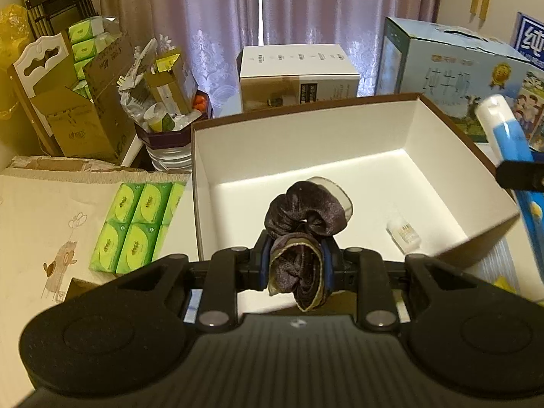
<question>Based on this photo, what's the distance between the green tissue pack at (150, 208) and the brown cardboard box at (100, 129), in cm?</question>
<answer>44.1 centimeters</answer>
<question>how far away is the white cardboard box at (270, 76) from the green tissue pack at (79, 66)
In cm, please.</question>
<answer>105.8 centimeters</answer>
